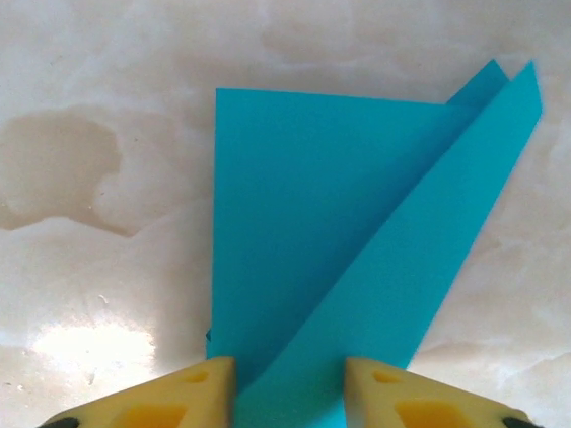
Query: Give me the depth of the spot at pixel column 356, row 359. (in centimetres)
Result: 8.6
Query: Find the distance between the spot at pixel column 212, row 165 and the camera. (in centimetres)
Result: 9.3
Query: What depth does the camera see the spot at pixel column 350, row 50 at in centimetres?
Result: 9.1
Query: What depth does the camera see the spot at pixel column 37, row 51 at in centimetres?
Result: 8.4
